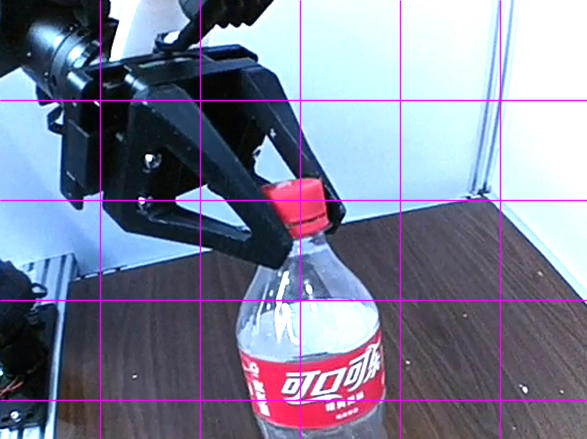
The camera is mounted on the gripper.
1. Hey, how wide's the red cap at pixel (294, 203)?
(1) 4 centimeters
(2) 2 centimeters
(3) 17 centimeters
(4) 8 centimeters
2
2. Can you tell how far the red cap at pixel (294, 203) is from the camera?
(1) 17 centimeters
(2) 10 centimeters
1
